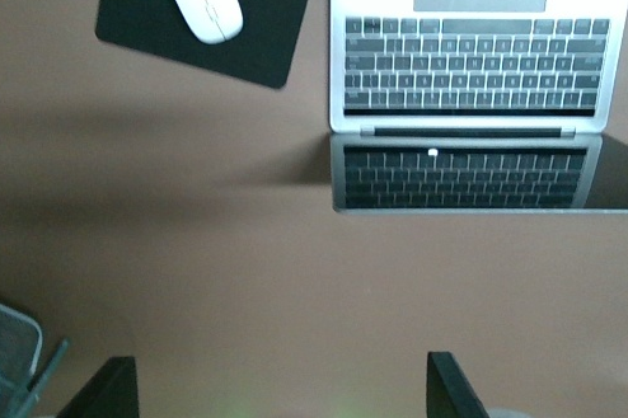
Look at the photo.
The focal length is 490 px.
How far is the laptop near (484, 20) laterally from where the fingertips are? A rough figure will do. right 7 inches
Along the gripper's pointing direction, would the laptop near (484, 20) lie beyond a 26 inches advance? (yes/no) no
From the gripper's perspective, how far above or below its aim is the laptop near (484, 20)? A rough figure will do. up 8 inches
